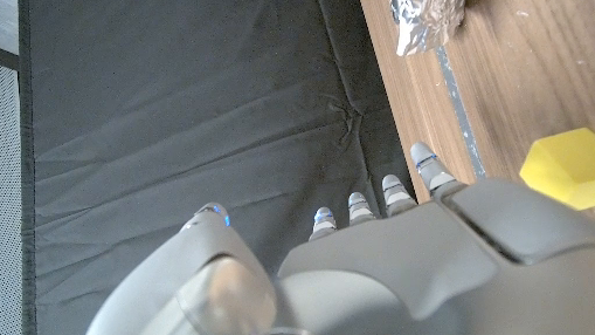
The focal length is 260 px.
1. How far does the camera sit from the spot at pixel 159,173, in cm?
58.8 centimeters
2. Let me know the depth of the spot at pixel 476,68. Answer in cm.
19.1 centimeters
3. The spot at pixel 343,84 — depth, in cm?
53.2 centimeters
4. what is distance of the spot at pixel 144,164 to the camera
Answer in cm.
60.1 centimeters
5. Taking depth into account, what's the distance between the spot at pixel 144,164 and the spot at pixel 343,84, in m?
0.458 meters
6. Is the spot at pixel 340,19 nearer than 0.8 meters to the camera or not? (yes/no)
yes
